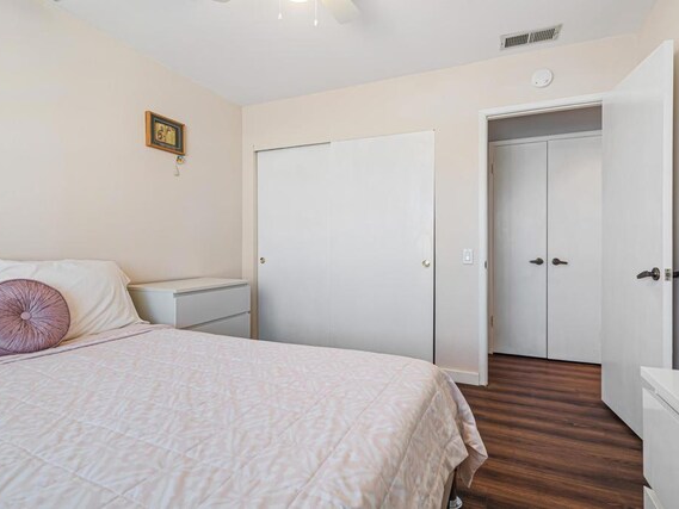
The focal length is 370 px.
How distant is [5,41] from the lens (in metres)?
1.82

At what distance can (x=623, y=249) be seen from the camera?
7.33 feet

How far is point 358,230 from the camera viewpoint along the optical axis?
3.19 m

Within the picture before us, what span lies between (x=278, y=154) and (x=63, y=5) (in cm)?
184

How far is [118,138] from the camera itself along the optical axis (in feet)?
7.90

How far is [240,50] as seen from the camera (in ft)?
8.48

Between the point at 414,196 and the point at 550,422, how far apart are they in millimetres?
1793

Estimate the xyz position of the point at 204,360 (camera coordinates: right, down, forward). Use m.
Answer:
(-0.52, 0.41, 1.40)

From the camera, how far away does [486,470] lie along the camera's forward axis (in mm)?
1756

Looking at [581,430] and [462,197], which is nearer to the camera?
[581,430]

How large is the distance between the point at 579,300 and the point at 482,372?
1.55 m

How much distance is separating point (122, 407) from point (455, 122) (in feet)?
9.27

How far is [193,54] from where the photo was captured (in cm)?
261

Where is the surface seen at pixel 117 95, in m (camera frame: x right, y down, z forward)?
(-1.49, -1.06, 2.40)

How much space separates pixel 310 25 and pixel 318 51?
1.05 ft

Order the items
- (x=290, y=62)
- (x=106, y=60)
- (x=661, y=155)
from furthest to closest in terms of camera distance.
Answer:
1. (x=290, y=62)
2. (x=106, y=60)
3. (x=661, y=155)

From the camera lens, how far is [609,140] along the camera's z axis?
2433 mm

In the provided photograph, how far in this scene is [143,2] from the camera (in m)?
2.04

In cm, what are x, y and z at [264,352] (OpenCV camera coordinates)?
(-31, 40, 151)

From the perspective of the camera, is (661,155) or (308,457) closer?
(308,457)

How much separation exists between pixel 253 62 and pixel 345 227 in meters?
1.48

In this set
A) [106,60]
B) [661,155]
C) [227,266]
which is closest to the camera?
[661,155]
